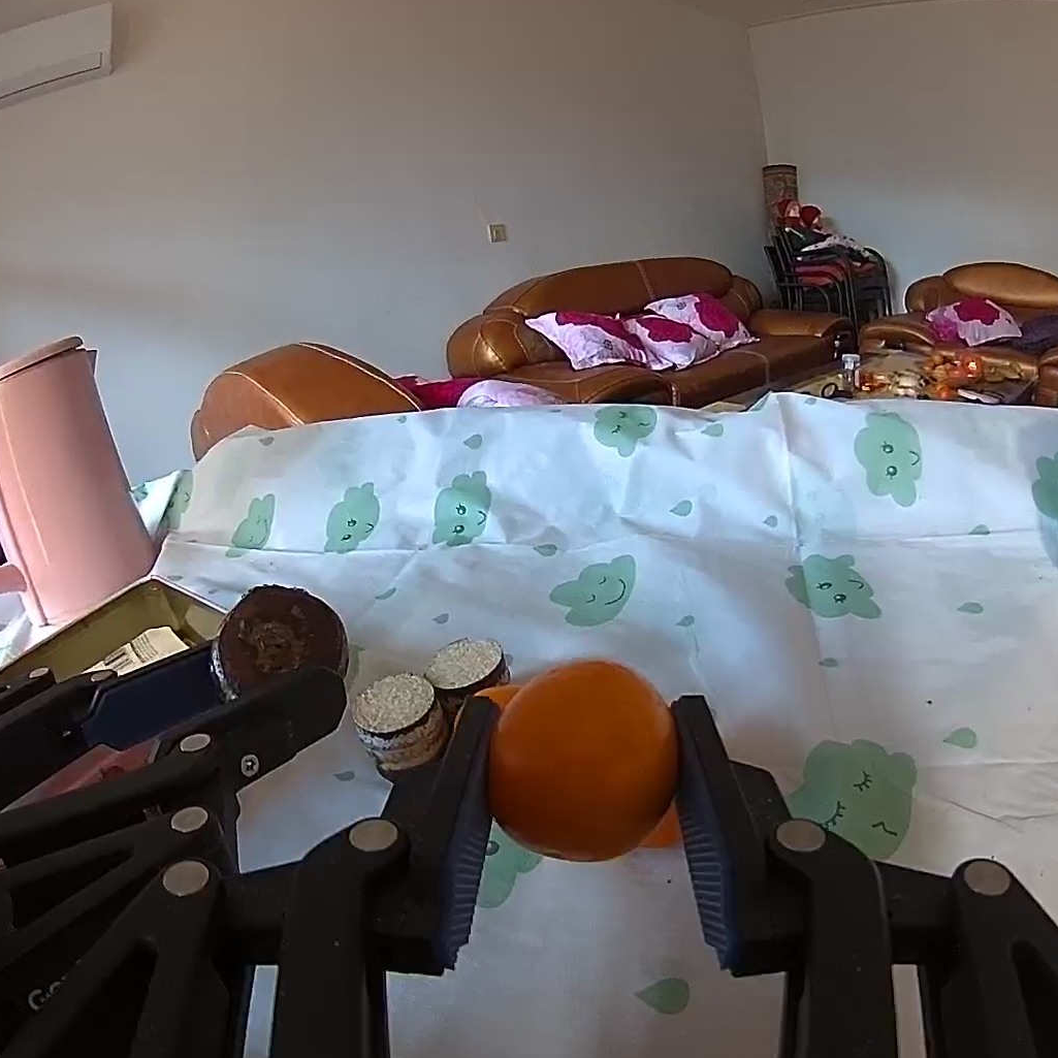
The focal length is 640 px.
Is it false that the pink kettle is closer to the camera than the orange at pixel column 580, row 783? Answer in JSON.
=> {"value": "yes"}
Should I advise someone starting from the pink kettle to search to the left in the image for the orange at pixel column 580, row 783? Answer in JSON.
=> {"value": "no"}
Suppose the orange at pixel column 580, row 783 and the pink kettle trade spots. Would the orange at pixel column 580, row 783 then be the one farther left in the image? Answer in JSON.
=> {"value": "yes"}
